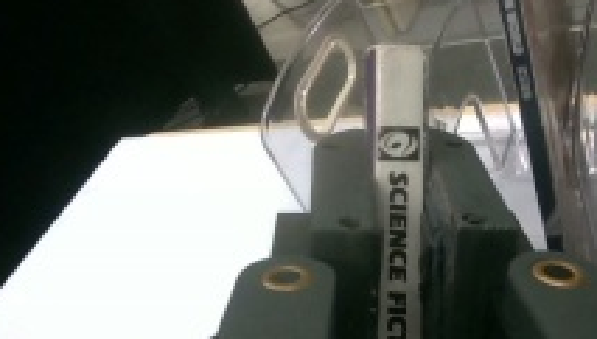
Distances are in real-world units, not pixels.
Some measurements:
Between pixel (480, 7) and pixel (119, 74), the distance is 153.4cm.
Between pixel (315, 74) and pixel (119, 74), the one that comes first in depth is pixel (315, 74).
The vector from pixel (315, 74) to pixel (267, 334) has a length of 31.1cm.
The segment joining pixel (287, 239) and pixel (486, 82) has a length of 39.2cm.
Measured from the camera, the closer of pixel (267, 334) and pixel (486, 82) is pixel (267, 334).
The image puts pixel (200, 214) at a depth of 55.1cm.
In camera coordinates, pixel (287, 239) has a depth of 8.3cm.
